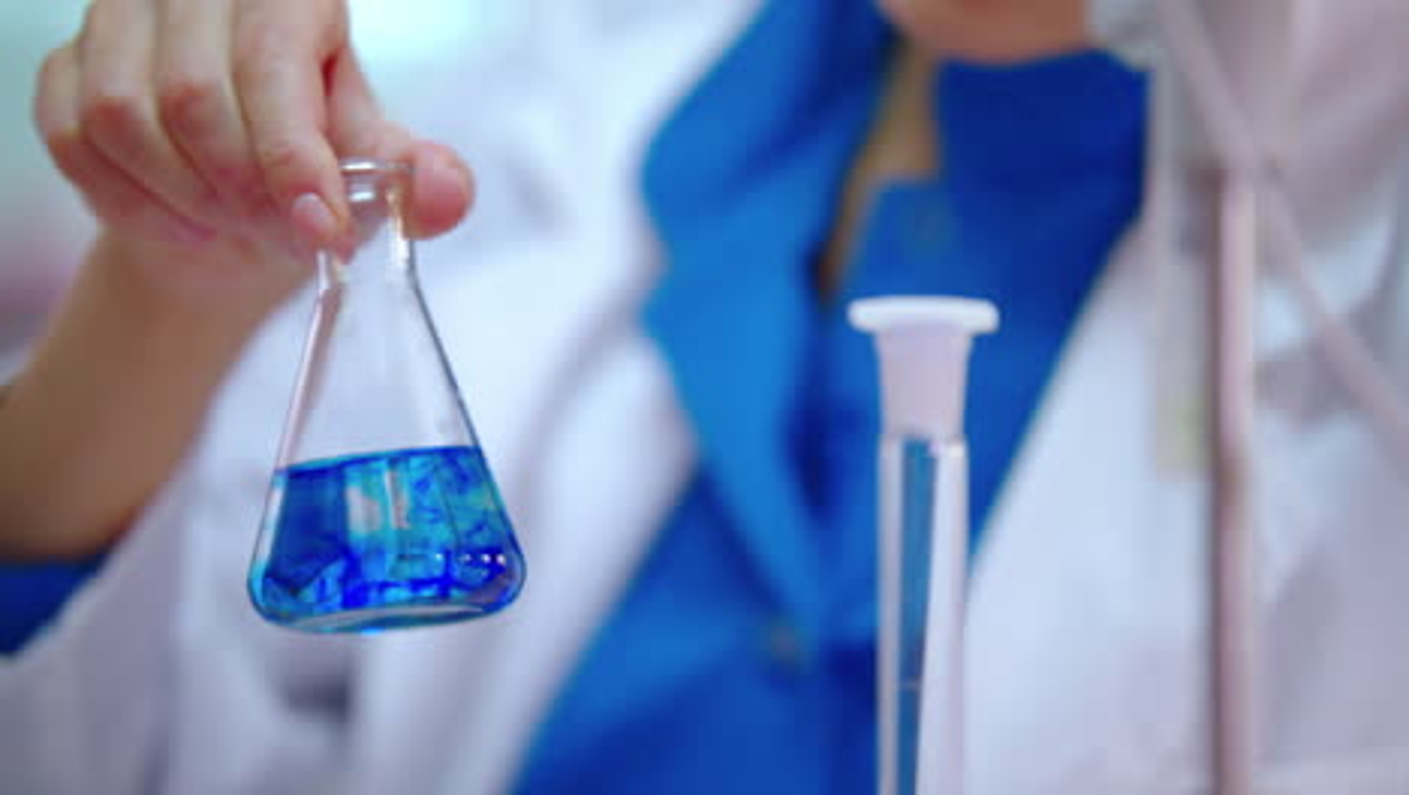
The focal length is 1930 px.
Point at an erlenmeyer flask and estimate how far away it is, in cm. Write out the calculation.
Pixel: (377, 456)
Opposite edges: (371, 161), (383, 624)
Span in pixels = sqrt((383 - 371)**2 + (624 - 161)**2) = 463 px
Real span ~ 10.3 cm
Depth = focal length * real span / span in pixels = 1930 * 10.3 / 463 = 42.9 cm
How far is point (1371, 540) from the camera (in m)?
0.585
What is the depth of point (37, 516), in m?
0.545
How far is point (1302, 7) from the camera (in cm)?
53.6
